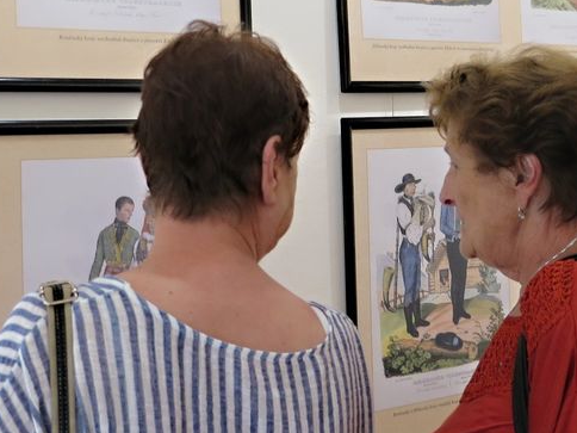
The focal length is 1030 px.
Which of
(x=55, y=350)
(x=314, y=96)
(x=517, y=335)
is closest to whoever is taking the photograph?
(x=55, y=350)

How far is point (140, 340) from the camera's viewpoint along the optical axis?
92 centimetres

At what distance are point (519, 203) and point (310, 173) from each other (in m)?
0.76

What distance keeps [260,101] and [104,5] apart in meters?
0.89

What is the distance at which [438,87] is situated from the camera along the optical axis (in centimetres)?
145

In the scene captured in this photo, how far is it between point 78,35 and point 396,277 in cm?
86

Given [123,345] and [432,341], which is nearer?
[123,345]

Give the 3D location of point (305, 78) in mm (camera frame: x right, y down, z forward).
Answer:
(35, -281, 2077)

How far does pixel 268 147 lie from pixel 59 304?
26 cm

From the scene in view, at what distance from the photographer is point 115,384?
910 mm

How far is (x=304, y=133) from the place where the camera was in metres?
1.08

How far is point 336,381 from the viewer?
1078mm

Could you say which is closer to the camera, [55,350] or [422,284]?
[55,350]

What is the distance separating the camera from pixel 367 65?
7.01ft

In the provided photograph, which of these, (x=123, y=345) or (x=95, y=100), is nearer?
(x=123, y=345)

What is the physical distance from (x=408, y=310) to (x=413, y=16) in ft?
2.06

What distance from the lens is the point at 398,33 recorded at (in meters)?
2.18

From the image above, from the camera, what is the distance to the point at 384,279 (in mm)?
2175

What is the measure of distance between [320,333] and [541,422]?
0.29 m

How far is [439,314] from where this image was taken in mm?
2264

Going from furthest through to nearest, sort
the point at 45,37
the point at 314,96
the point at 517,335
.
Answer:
1. the point at 314,96
2. the point at 45,37
3. the point at 517,335

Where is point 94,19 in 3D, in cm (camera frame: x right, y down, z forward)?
(-34, -35, 178)

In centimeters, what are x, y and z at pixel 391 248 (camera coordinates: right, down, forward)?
(22, 7, 219)
